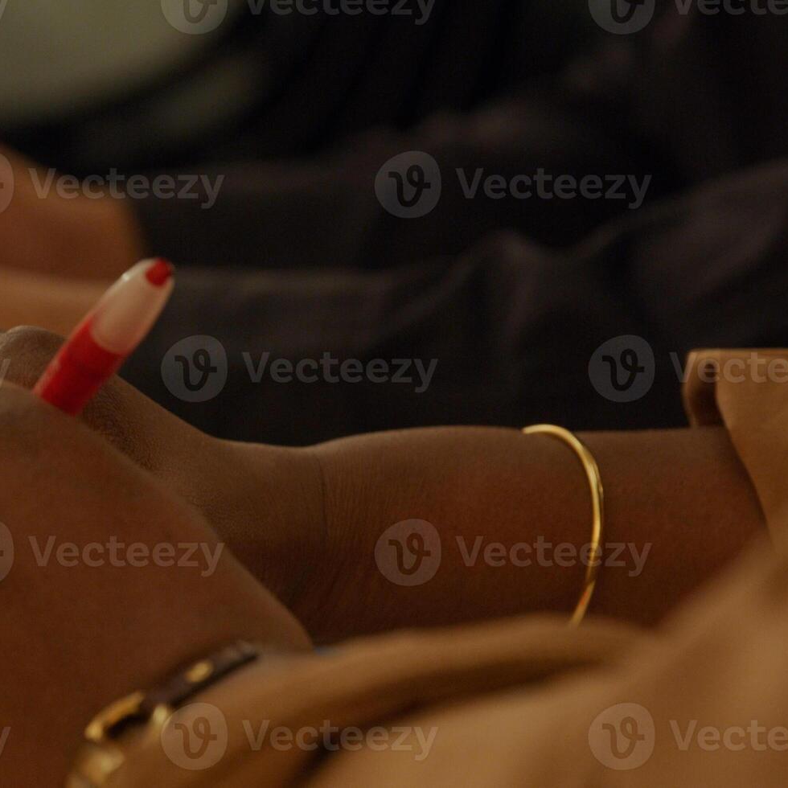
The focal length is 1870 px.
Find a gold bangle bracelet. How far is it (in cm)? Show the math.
Pixel: (596, 510)
Endpoints: (568, 430), (581, 621)
Apparent span = sqrt((581 - 568)^2 + (621 - 430)^2) = 191 px
True span: about 6.1 cm
Distance = focal length * true span / apparent span = 1870 * 6.1 / 191 = 59.7 cm
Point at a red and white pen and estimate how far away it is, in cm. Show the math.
Pixel: (107, 336)
Endpoints: (51, 404), (167, 262)
Apparent span = sqrt((167 - 51)^2 + (404 - 262)^2) = 183 px
True span: about 4.9 cm
Distance = focal length * true span / apparent span = 1870 * 4.9 / 183 = 50.1 cm
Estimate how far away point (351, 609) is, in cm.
58.9
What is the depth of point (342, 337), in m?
0.77
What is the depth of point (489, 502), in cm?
59.3
